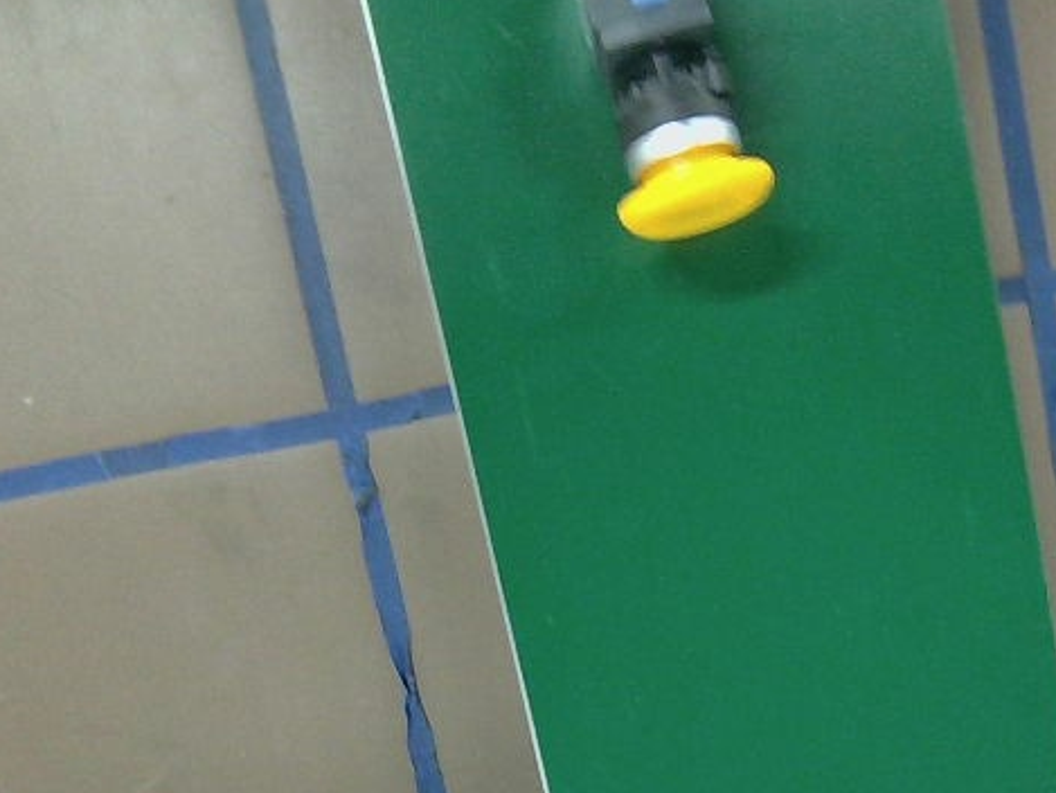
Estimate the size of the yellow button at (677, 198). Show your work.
True size ≈ 3.7 cm
Edges: (620, 219), (768, 166)
Size in the image = √((768 - 620)² + (219 - 166)²) = 157 px
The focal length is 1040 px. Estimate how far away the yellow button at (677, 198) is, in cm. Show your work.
Distance = focal length × true size / size in the image = 1040 × 3.7 / 157 = 24.5 cm
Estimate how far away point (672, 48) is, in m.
0.24
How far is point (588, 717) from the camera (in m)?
0.29
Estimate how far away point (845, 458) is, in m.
0.29
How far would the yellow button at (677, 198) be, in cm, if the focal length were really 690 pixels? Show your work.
Distance = focal length × true size / size in the image = 690 × 3.7 / 157 = 16.3 cm
